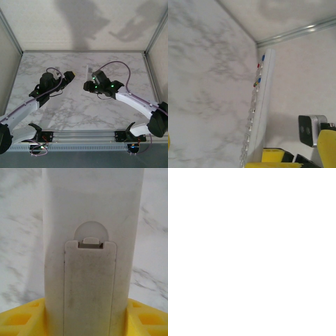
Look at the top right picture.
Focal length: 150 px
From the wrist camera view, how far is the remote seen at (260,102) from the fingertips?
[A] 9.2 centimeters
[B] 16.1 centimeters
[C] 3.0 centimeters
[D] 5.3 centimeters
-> [A]
